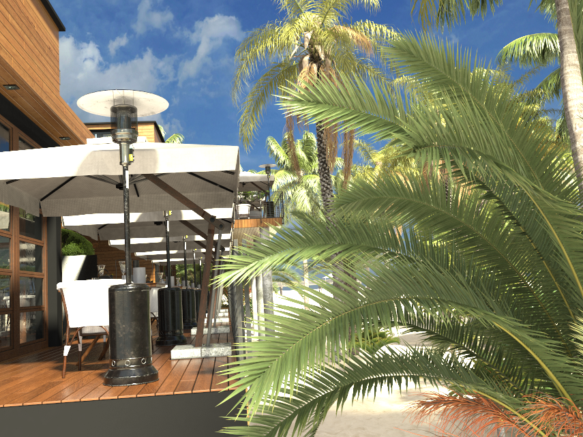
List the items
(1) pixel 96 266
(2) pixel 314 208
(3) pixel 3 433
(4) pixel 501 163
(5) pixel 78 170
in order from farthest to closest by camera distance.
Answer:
(2) pixel 314 208, (1) pixel 96 266, (5) pixel 78 170, (3) pixel 3 433, (4) pixel 501 163

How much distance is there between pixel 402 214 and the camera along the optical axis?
4.98m

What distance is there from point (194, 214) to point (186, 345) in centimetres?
262

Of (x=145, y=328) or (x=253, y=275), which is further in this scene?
(x=145, y=328)

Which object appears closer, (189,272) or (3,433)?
(3,433)

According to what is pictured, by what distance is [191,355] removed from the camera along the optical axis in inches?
231

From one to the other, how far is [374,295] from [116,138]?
8.47 ft

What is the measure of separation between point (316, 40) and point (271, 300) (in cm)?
957

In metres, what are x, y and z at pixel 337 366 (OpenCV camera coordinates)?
(1.38, 4.41, 18.09)

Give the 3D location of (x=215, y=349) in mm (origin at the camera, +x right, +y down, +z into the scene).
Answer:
(-739, 1278, 5896)

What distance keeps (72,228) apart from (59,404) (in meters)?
5.49

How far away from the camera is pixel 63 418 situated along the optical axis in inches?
150

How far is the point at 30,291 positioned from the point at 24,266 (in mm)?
390

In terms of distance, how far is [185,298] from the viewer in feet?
36.1

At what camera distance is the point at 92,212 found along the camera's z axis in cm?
739

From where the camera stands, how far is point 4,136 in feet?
23.5

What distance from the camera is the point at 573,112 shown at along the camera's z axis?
416 inches

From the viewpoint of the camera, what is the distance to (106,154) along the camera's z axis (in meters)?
5.11

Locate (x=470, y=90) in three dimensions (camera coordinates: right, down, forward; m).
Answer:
(1.32, -0.95, 4.50)

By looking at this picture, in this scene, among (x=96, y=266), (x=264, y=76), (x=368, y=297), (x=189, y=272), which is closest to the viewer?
(x=368, y=297)

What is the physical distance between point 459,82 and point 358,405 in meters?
8.83

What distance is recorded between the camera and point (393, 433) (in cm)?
1009

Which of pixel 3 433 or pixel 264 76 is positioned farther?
pixel 264 76
